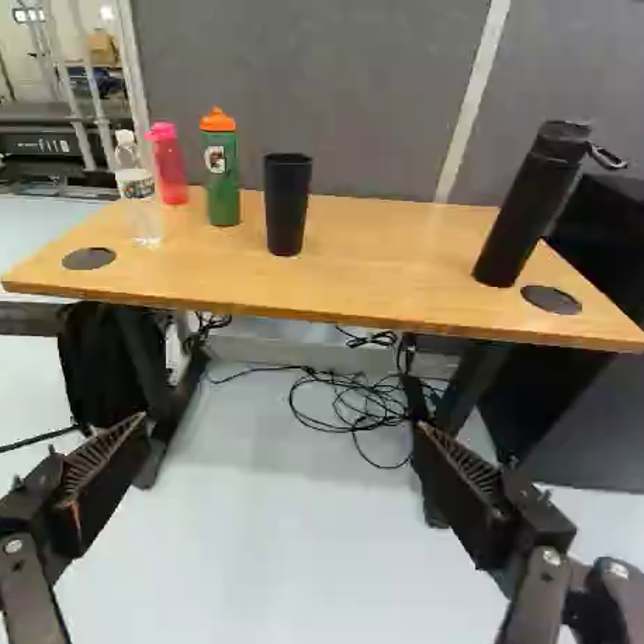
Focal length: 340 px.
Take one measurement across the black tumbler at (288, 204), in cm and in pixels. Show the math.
True size ≈ 7.5 cm
Edges: (265, 204), (307, 204)
Size in the image = 307 − 265 = 42 px
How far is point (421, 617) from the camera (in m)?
0.77
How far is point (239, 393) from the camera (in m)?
1.31
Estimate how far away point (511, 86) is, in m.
0.78
